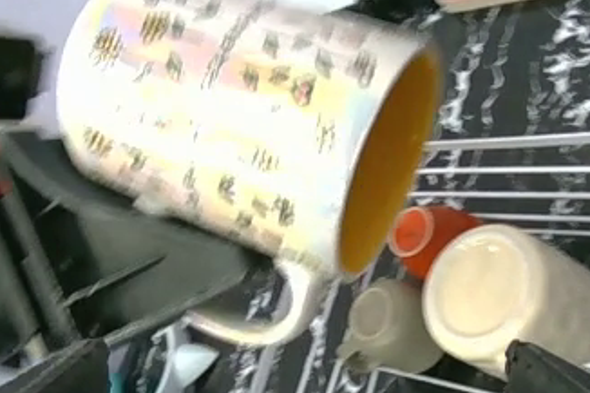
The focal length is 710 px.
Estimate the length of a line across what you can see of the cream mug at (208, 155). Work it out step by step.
Real span ≈ 12.9 cm
Edge pixels: (58, 115), (400, 208)
Span in pixels = √((400 − 58)² + (208 − 115)²) = 354 px
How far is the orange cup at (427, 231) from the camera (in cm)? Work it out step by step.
Real span ≈ 5.2 cm
Edge pixels: (399, 258), (452, 208)
Span in pixels = √((452 − 399)² + (258 − 208)²) = 73 px
Distance from the camera = focal length × real span ÷ span in pixels = 710 × 5.2 ÷ 73 = 50.6 cm
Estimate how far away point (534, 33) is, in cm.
60.6
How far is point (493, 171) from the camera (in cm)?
58.2
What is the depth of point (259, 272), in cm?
26.8
